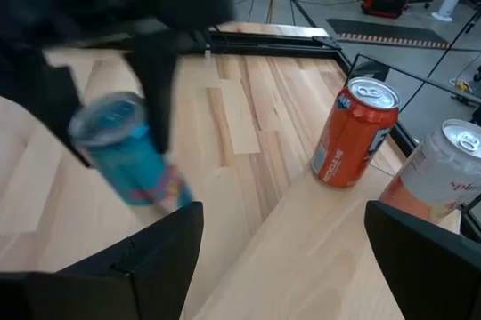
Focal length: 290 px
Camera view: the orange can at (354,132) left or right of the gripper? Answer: right
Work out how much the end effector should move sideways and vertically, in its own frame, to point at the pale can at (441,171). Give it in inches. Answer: right by 5.9 inches; down by 1.6 inches
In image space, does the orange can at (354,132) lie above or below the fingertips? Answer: above
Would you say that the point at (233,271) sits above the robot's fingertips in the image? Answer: no
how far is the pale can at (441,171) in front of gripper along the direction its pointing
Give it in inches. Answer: 5.6 inches
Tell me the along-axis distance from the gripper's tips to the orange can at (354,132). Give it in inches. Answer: 7.4 inches
